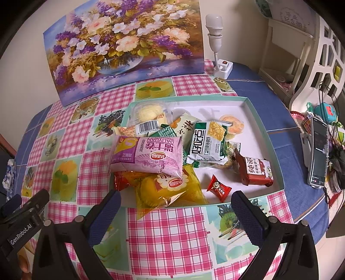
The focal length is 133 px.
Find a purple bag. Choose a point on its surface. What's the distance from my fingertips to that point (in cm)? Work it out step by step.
Where the fingertips would meet: pixel (175, 188), depth ≈ 12.9 cm
Purple bag: pixel (148, 156), depth ≈ 15.8 cm
Ahead = object depth - fingertip depth = 15.8 - 12.9 = 2.9 cm
Right of the fingertips ≈ -3.2 cm
Down from the fingertips ≈ -3.1 cm
Distance = √(ahead² + right² + down²) = √(2.9² + (-3.2)² + (-3.1)²) = 5.3 cm
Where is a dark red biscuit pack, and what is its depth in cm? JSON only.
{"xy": [255, 171], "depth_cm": 18.0}
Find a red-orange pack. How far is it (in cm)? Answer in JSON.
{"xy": [123, 182], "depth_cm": 19.5}
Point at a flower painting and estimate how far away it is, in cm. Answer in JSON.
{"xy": [125, 47], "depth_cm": 30.9}
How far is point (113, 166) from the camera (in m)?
0.161
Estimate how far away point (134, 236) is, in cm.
17.6
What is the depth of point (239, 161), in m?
0.193
